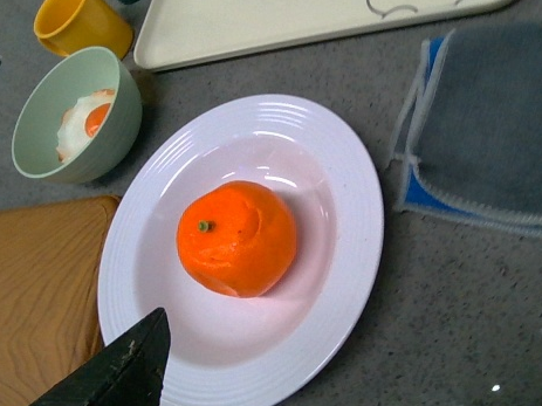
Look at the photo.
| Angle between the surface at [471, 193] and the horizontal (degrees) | 6 deg |
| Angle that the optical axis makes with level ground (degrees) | 51 deg |
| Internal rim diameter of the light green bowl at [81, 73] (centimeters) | 12.6cm |
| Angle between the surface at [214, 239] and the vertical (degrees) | 79 deg |
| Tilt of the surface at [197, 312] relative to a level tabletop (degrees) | 17 deg |
